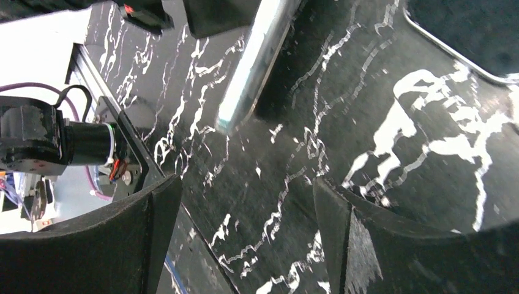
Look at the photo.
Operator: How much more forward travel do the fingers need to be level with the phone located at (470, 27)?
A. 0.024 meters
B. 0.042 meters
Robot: B
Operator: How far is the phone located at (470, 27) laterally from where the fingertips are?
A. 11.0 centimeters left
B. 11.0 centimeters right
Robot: B
